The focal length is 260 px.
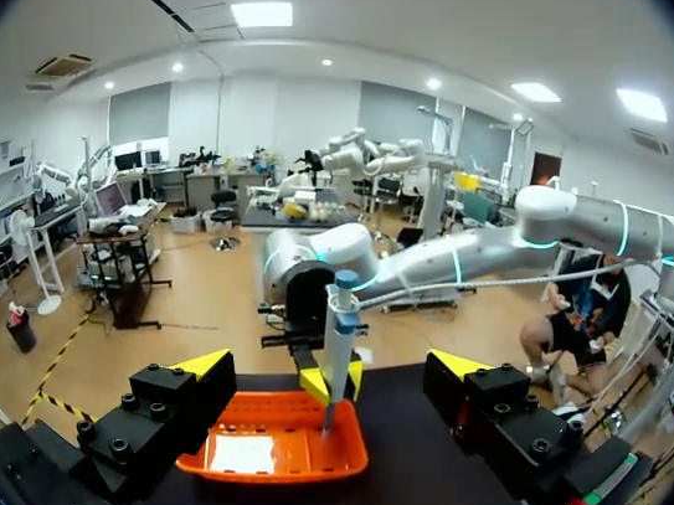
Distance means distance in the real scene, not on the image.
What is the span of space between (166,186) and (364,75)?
4228 mm

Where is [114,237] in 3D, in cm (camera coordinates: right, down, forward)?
(-128.7, -9.4, 112.9)

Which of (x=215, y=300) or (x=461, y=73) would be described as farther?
(x=461, y=73)

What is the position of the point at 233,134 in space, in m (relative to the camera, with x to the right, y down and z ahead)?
(-1.883, -2.194, 4.264)

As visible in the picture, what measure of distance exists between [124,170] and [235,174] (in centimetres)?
289.8

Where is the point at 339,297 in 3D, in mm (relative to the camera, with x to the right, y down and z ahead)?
(2, 35, 206)

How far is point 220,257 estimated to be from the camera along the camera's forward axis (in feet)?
8.610

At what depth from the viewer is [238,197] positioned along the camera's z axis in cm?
357.3

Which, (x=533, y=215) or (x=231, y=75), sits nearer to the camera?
(x=533, y=215)

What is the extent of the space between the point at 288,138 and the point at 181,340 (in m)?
4.075

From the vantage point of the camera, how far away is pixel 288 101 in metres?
4.228

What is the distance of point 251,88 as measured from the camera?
12.973 feet

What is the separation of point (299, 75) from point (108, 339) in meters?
4.893

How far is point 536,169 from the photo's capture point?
16.664 feet

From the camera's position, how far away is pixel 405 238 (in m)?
2.447

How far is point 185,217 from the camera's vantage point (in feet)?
9.991

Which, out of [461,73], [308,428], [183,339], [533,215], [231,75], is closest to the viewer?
[533,215]

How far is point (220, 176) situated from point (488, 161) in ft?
19.281

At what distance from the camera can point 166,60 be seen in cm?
238.8

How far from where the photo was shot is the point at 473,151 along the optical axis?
17.326ft

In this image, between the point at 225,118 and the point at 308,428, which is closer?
the point at 308,428

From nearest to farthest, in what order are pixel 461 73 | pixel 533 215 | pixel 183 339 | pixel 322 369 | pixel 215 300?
1. pixel 322 369
2. pixel 533 215
3. pixel 183 339
4. pixel 215 300
5. pixel 461 73

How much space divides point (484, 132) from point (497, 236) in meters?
6.365
